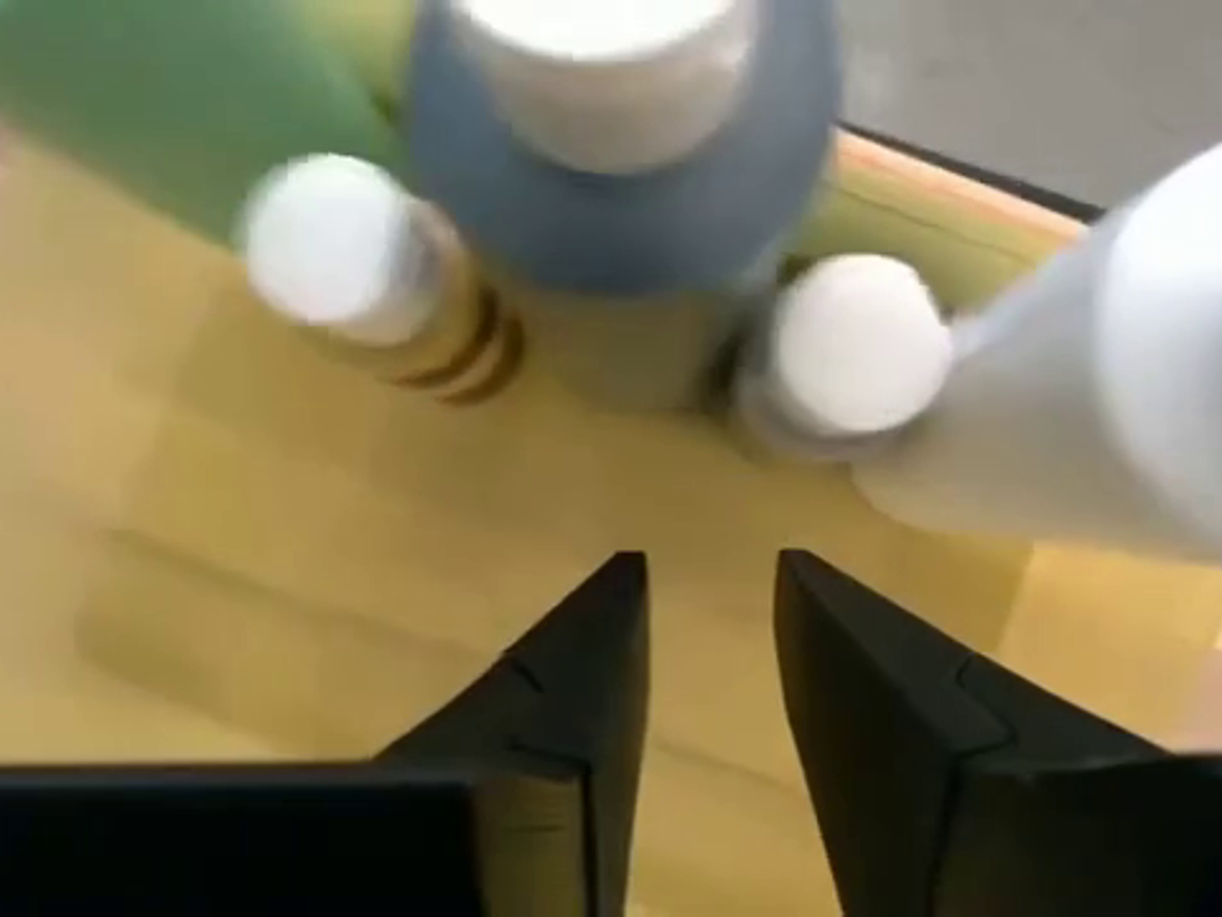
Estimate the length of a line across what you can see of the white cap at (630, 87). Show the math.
Physical size ~ 2.3 cm
Endpoints: (487, 87), (744, 87)
Apparent size = 744 - 487 = 257 px
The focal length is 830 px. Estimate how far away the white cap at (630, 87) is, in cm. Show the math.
Depth = focal length * physical size / apparent size = 830 * 2.3 / 257 = 7.4 cm
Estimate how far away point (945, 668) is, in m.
0.071
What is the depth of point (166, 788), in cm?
3.5
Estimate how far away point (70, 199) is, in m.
0.229
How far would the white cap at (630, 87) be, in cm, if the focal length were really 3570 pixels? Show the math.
Depth = focal length * physical size / apparent size = 3570 * 2.3 / 257 = 31.9 cm
